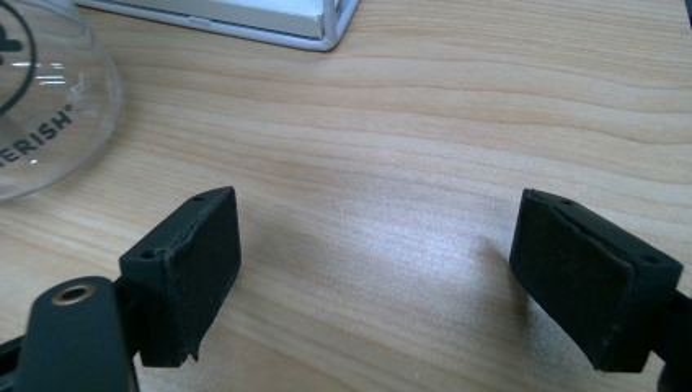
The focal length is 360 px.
**Question:** How far off is the jar from whoever took this picture, in meters? A rough figure will do.
**Answer:** 0.10m

